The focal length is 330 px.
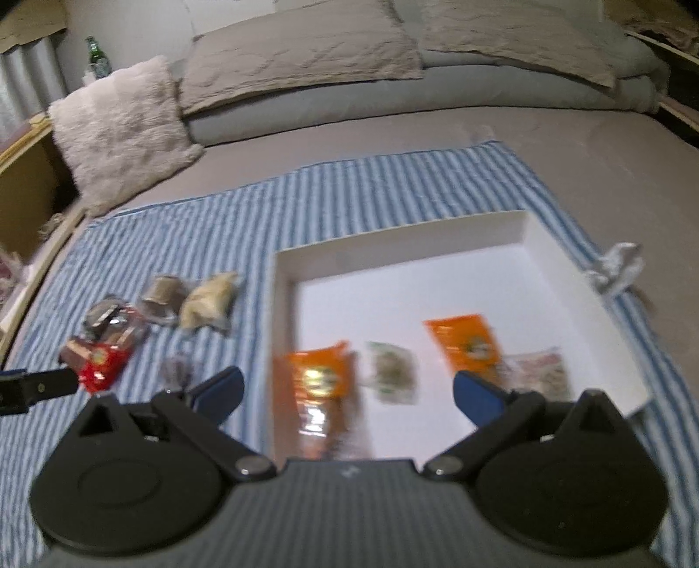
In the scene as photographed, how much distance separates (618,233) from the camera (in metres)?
0.391

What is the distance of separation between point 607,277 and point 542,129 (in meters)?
0.612

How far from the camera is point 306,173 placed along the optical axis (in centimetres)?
58.0

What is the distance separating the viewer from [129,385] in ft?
1.071

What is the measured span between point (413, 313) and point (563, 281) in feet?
0.600

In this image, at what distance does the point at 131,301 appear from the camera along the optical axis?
43.0 cm

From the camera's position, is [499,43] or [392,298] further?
[499,43]

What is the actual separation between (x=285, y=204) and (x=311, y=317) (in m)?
0.257

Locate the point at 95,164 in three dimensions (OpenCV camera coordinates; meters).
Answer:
(-0.649, -0.331, 0.573)

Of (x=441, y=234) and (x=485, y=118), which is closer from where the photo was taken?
(x=441, y=234)

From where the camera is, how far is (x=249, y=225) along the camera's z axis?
20.02 inches

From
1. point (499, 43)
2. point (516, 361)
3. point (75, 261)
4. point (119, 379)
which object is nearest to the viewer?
point (516, 361)

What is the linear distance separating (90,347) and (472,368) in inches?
19.58

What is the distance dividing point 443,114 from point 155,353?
34.44 inches

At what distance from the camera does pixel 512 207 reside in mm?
434

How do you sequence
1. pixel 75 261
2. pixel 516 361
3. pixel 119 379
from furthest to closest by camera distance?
pixel 75 261
pixel 119 379
pixel 516 361

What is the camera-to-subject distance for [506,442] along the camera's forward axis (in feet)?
0.211

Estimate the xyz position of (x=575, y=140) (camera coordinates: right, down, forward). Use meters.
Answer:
(0.575, -0.399, 0.616)

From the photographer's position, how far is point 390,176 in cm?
54.3

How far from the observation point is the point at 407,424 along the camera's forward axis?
0.265 m

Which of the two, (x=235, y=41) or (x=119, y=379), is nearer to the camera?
(x=119, y=379)

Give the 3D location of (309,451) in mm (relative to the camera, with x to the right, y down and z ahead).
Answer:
(-35, 128, 243)

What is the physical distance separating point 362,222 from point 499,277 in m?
0.212
